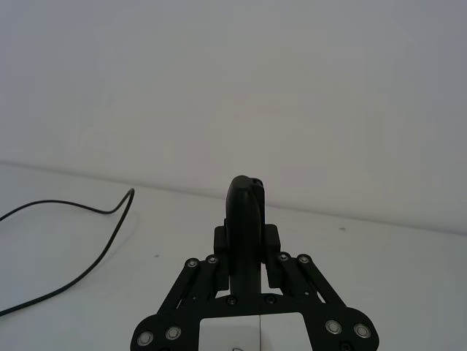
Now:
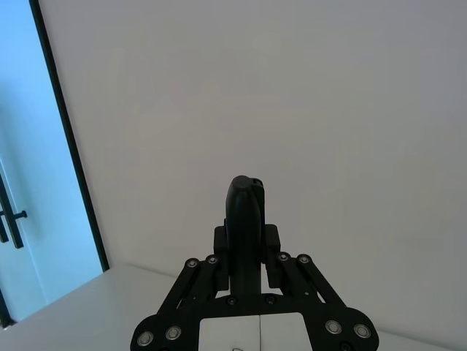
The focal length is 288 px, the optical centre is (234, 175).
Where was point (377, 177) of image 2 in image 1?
[279, 36]
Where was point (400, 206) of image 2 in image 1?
[297, 70]
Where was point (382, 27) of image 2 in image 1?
out of view
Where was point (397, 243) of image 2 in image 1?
[289, 111]
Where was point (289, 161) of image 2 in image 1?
[188, 15]
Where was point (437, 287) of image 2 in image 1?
[317, 153]
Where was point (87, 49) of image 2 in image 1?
out of view
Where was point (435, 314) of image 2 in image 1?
[311, 180]
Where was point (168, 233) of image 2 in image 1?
[40, 113]
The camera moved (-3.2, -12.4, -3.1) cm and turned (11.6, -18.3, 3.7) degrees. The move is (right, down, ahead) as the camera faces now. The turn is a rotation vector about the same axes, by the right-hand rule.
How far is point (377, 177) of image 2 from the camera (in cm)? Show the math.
Same point in image 1: (279, 36)
Lens distortion: small
Corrected for the turn = (279, 36) rotated by (-11.6, 18.3, -3.7) degrees = (366, 87)
Parallax in y = 87 - 177 = -90 px
Pixels from centre = 87 - 175 = -88 px
Depth = (focal length * move down - pixels from centre * move ahead) / parallax = (288 * (-12.4) - (-88) * (-3.1)) / (-90) = (-3571.2 - 272.8) / (-90) = -3844 / (-90) = 42.7 cm
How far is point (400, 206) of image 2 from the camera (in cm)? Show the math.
Same point in image 1: (297, 70)
Lens distortion: small
Corrected for the turn = (297, 70) rotated by (-11.6, 18.3, -3.7) degrees = (392, 117)
Parallax in y = 117 - 206 = -89 px
Pixels from centre = 117 - 175 = -58 px
Depth = (focal length * move down - pixels from centre * move ahead) / parallax = (288 * (-12.4) - (-58) * (-3.1)) / (-89) = (-3571.2 - 179.8) / (-89) = -3751 / (-89) = 42.1 cm
